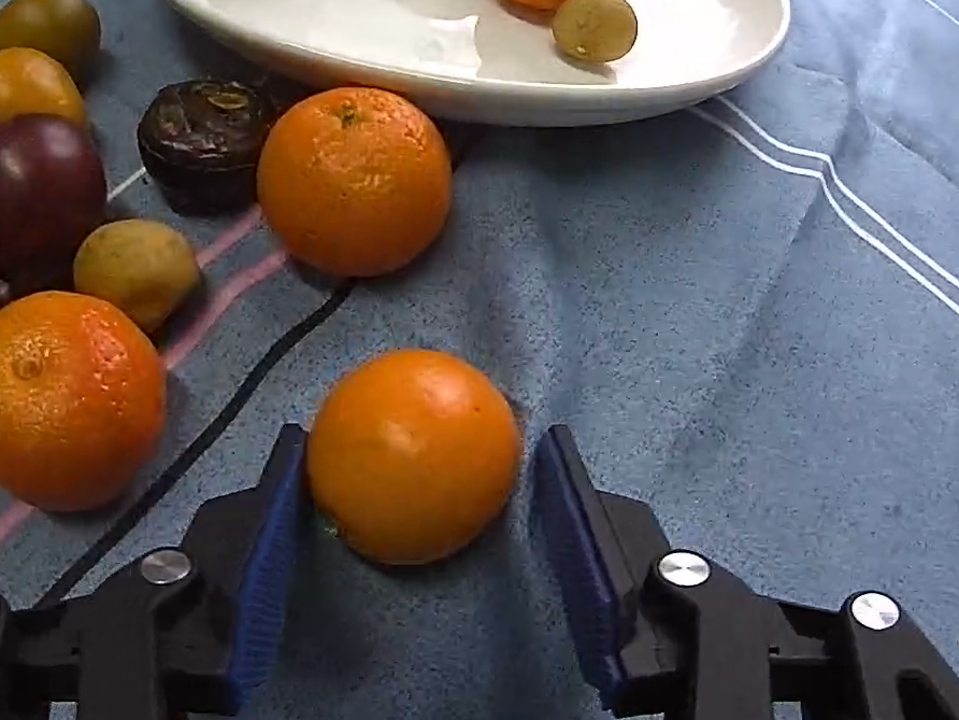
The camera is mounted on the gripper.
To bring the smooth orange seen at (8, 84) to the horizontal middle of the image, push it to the right.
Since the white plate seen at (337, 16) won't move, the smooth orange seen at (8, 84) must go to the right in the image to meet it.
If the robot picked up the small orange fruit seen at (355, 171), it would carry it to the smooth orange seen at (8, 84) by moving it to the left in the frame.
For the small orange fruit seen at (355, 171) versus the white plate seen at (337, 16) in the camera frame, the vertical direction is down.
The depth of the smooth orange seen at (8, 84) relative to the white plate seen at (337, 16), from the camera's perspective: closer.
